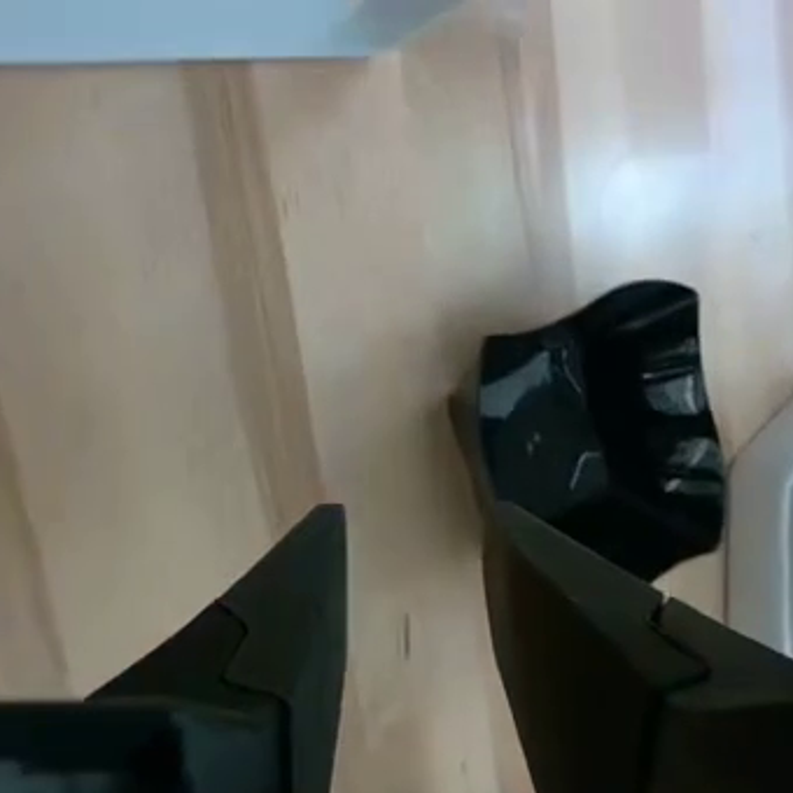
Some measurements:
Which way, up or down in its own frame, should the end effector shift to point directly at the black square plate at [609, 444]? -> You'd move down.
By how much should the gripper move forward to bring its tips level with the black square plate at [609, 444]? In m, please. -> 0.131 metres more.
